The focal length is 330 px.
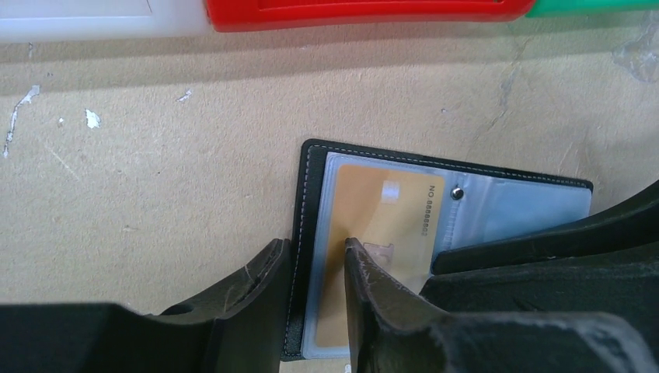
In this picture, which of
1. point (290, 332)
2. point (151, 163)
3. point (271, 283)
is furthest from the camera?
point (290, 332)

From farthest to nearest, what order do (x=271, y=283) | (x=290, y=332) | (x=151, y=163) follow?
1. (x=290, y=332)
2. (x=151, y=163)
3. (x=271, y=283)

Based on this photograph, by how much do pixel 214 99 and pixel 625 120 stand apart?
0.22m

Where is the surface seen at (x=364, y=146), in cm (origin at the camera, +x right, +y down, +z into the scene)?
(1.4, -2.0, 15.5)

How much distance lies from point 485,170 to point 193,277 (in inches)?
5.91

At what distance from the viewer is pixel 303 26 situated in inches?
4.63

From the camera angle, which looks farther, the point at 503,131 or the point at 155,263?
the point at 503,131

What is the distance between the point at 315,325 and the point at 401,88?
0.393 feet

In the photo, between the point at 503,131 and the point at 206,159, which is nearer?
the point at 206,159

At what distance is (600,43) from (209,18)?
7.61 inches

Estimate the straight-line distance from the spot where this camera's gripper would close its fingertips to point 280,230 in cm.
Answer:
1.9

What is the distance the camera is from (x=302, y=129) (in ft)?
0.49

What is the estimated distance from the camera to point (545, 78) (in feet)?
0.56

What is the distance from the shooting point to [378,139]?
0.16 m

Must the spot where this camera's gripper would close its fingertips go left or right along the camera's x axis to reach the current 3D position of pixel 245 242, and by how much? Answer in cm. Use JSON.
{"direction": "left", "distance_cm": 3.3}

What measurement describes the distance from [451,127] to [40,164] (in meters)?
0.18

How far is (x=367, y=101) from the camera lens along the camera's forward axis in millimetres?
153

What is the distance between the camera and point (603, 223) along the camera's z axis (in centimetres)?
13.7

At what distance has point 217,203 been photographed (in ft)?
0.48

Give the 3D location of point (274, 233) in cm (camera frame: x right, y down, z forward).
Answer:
(-2.7, 2.0, 15.3)

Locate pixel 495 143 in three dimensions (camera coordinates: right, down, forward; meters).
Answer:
(0.082, -0.024, 0.170)

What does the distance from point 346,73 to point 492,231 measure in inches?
4.32

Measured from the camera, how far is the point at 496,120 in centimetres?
16.8

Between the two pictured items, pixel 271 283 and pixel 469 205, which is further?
pixel 469 205

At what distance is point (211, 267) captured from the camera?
0.491 ft

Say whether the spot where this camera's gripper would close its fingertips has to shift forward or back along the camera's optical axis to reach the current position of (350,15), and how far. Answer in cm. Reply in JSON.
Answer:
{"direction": "back", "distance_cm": 3.3}

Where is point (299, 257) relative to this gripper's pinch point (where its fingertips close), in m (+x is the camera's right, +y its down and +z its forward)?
(-0.008, 0.007, 0.007)
